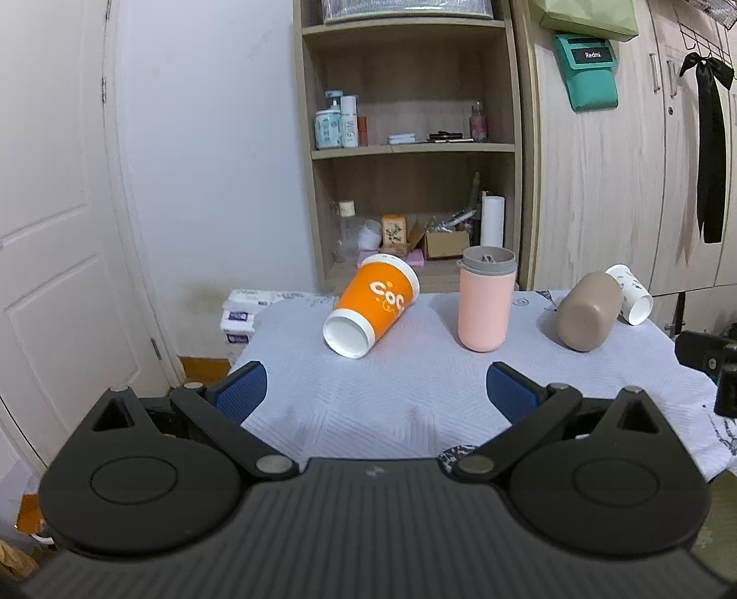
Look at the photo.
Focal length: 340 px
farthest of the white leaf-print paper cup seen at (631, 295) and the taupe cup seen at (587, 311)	the white leaf-print paper cup
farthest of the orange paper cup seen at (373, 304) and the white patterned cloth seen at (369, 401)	the orange paper cup
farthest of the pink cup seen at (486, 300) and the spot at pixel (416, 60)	the spot at pixel (416, 60)
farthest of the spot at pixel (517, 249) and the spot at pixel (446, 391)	the spot at pixel (517, 249)
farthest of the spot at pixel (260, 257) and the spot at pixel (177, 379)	the spot at pixel (177, 379)
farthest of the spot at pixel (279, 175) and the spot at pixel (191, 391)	the spot at pixel (279, 175)
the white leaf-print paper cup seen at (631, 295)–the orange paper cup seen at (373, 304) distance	370 mm
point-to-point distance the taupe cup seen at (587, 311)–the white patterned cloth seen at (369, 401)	264 mm
